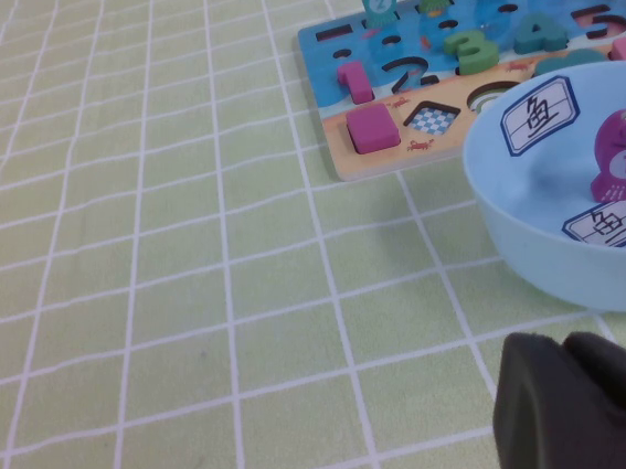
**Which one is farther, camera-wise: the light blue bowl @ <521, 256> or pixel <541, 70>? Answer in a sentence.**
That's pixel <541, 70>.

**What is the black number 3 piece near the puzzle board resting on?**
The number 3 piece is green, not black, and it is resting on the puzzle board.

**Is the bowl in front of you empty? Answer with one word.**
No

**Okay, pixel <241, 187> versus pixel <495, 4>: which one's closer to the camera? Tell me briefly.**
Pixel <241, 187>, I think.

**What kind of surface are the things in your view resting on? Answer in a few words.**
A pale green tiled surface

